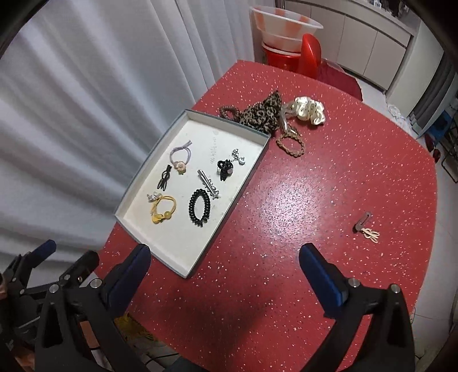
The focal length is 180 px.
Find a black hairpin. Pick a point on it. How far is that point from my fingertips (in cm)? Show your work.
Where the fingertips would meet: pixel (225, 243), depth: about 12.9 cm
Black hairpin: pixel (166, 174), depth: about 35.1 cm
Ahead = object depth - fingertip depth = 35.1 - 12.9 = 22.2 cm
Right of the fingertips: about -12.2 cm
Down from the fingertips: about -7.9 cm
Total distance = sqrt(ahead^2 + right^2 + down^2) = sqrt(22.2^2 + (-12.2)^2 + (-7.9)^2) = 26.5 cm
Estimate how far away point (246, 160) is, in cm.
33.5
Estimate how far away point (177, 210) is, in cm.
32.7
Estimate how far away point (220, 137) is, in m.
0.36
